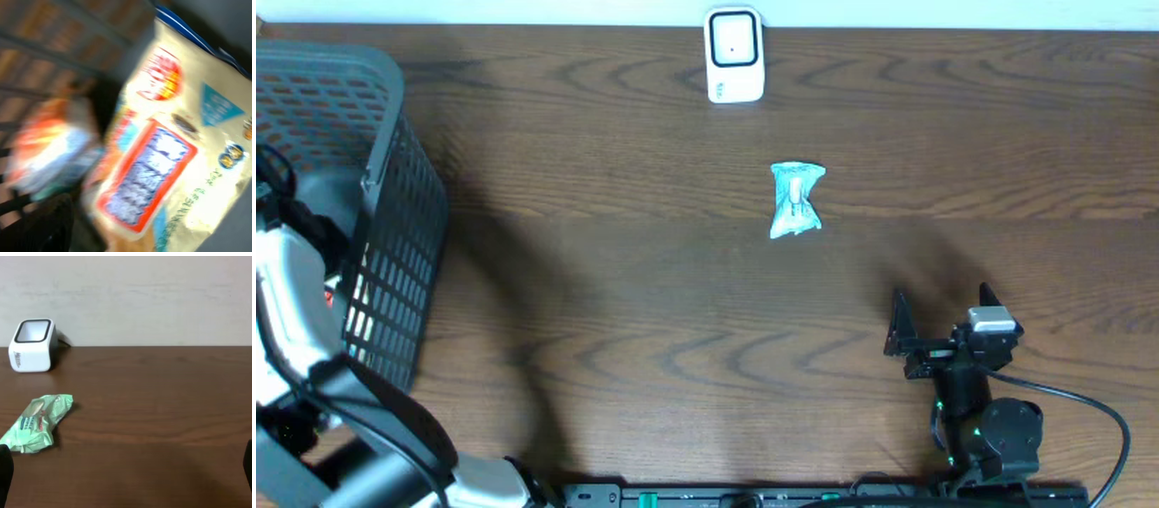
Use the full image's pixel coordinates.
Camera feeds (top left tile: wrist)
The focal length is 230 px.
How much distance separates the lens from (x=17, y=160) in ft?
0.586

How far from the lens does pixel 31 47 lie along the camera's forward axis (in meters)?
0.135

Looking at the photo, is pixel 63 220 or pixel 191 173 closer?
pixel 63 220

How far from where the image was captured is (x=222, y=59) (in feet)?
0.491

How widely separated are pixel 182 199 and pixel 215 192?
1.00 inches

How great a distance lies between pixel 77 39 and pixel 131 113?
0.064 metres

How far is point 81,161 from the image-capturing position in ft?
0.610

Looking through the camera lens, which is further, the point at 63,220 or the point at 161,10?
the point at 161,10

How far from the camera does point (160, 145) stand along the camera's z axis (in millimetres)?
166

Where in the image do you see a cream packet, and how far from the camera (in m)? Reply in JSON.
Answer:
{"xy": [216, 133], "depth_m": 0.147}

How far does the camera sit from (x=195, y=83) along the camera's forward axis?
0.153 metres

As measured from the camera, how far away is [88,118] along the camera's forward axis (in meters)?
0.178

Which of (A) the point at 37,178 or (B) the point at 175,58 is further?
(A) the point at 37,178

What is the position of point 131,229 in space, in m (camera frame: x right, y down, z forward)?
(0.005, 0.080, 0.178)

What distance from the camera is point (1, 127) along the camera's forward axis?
0.177 metres

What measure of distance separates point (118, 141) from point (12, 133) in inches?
3.19

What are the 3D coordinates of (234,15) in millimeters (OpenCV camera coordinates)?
(84, -86, 166)

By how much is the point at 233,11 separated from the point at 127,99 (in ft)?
0.352
